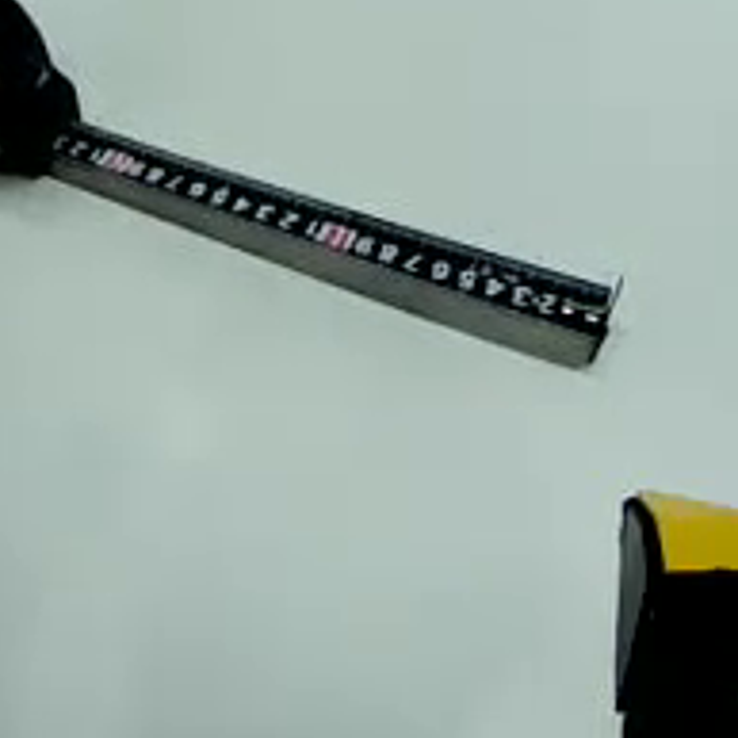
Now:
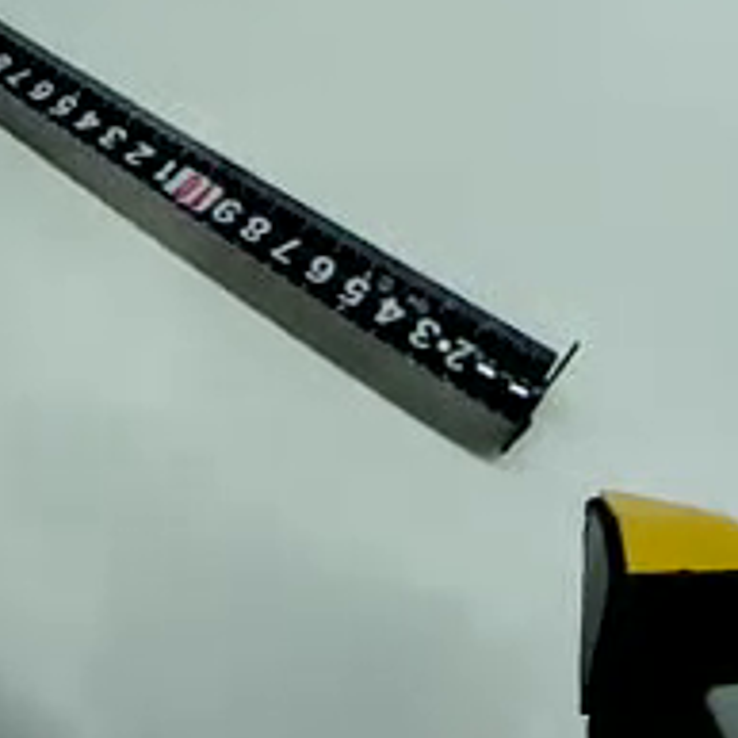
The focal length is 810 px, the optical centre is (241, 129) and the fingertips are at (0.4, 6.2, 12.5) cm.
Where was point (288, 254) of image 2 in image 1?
[416, 265]
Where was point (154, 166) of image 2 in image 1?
[303, 226]
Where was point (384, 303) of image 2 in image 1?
[489, 283]
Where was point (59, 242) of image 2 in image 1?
[227, 299]
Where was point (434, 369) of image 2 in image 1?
[533, 316]
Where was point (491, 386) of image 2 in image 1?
[574, 319]
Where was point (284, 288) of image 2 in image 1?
[420, 287]
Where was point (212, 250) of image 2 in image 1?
[362, 274]
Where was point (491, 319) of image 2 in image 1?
[561, 276]
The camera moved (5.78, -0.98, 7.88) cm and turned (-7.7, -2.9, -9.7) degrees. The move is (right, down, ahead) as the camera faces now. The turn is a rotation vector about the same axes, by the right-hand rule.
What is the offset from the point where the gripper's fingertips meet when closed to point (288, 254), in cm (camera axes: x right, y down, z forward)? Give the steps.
Same point in image 1: (416, 265)
Lens distortion: small
With the camera's turn undone = (416, 265) rotated by (7.7, 2.9, 9.7) degrees = (440, 187)
Parallax in x = 440 - 288 = 152 px
Pixels from centre = 440 - 241 = 199 px
Depth = (focal length * move right - pixels from centre * move ahead) / parallax = (810 * 5.78 - 199 * 7.88) / 152 = (4681.8 - 1568.12) / 152 = 3113.68 / 152 = 20.5 cm
Right of the camera = (x - centre x) * depth / focal length = (288 - 241) * 20.5 / 810 = 1.2 cm
Down from the camera = (y - centre y) * depth / focal length = (254 - 129) * 20.5 / 810 = 3.2 cm
From the fingertips = (right, down, depth) - fingertips = (1.2, 3.2, 20.5) - (0.4, 6.2, 12.5) = (0.8, -3.0, 8.0) cm
Between the fingers? no
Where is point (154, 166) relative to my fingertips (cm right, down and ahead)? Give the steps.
Same point in image 1: (303, 226)
Lens distortion: small
With the camera's turn undone = (303, 226) rotated by (7.7, 2.9, 9.7) degrees = (336, 130)
Parallax in x = 336 - 154 = 182 px
Pixels from centre = 336 - 241 = 95 px
Depth = (focal length * move right - pixels from centre * move ahead) / parallax = (810 * 5.78 - 95 * 7.88) / 182 = (4681.8 - 748.6) / 182 = 3933.2 / 182 = 21.6 cm
Right of the camera = (x - centre x) * depth / focal length = (154 - 241) * 21.6 / 810 = -2.3 cm
Down from the camera = (y - centre y) * depth / focal length = (166 - 129) * 21.6 / 810 = 1.0 cm
From the fingertips = (right, down, depth) - fingertips = (-2.3, 1.0, 21.6) - (0.4, 6.2, 12.5) = (-2.7, -5.2, 9.1) cm
Between the fingers? no
